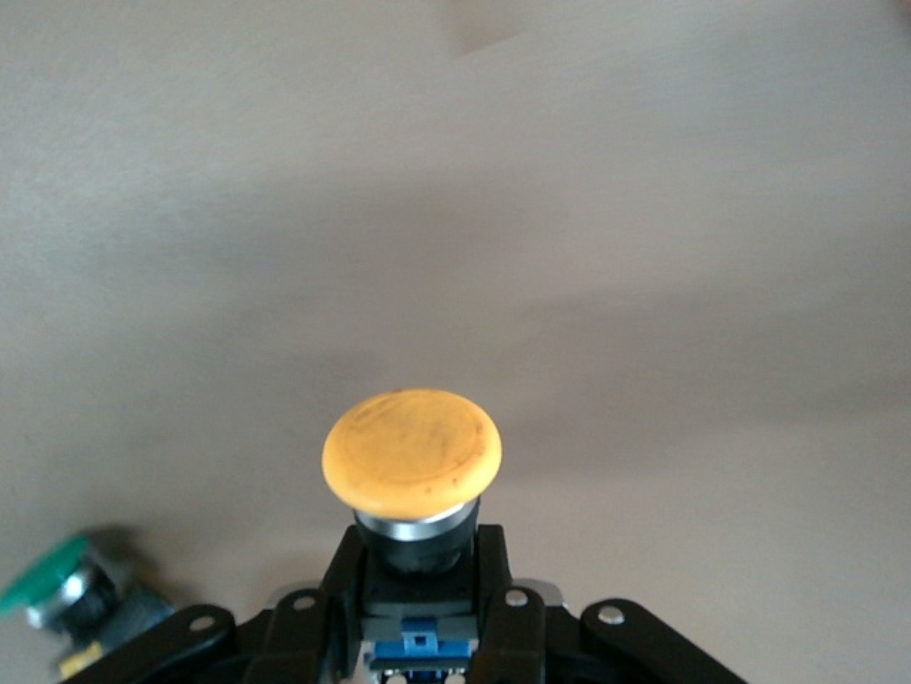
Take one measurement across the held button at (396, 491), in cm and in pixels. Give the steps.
Real size: about 3.9 cm
Endpoints: (373, 551), (438, 390)
Size in pixels = sqrt((438 - 373)^2 + (551 - 390)^2) = 174 px
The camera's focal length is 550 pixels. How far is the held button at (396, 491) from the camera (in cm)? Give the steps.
Distance from the camera = focal length * real size / size in pixels = 550 * 3.9 / 174 = 12.3 cm
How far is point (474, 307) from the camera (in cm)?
20.4
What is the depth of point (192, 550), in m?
0.255
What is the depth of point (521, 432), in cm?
22.2
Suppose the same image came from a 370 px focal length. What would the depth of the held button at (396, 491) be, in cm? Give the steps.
Distance from the camera = focal length * real size / size in pixels = 370 * 3.9 / 174 = 8.3 cm
